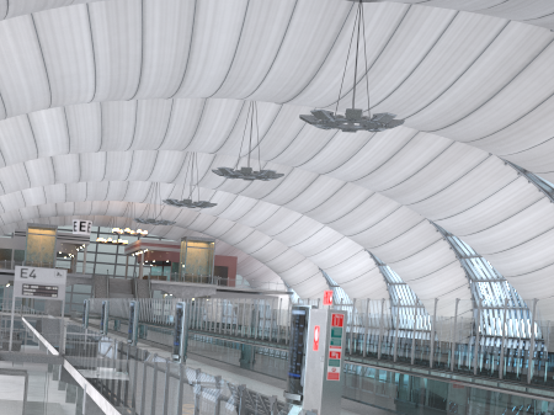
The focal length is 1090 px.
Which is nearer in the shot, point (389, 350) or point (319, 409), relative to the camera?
point (319, 409)

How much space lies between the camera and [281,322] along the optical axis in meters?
32.0

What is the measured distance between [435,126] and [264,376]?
2932 cm

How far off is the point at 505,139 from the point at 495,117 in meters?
2.37

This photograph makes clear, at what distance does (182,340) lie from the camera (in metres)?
32.9

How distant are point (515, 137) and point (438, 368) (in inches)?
1353

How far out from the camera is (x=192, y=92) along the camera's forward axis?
51.0 metres

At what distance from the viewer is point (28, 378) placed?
167 ft

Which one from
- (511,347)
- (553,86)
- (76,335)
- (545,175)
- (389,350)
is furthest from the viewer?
(545,175)

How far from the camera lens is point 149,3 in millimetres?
42964

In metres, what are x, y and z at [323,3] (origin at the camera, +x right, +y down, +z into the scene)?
(1.74, -8.00, 44.38)

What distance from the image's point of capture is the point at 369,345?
24395 mm

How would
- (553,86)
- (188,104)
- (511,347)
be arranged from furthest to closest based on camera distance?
(188,104) → (553,86) → (511,347)

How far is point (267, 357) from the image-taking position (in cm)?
2698

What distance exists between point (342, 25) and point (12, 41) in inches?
522

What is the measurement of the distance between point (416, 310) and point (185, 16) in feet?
81.7

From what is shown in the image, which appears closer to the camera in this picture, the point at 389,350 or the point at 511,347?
the point at 511,347

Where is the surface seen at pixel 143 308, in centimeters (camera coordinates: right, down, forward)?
(-774, 584, 6285)

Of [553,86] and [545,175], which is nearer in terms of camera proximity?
[553,86]

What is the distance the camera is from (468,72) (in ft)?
158

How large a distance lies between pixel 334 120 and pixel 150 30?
27.8ft

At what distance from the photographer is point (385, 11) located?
4505 cm

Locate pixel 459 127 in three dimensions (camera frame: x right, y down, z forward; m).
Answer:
(8.50, -3.69, 53.17)
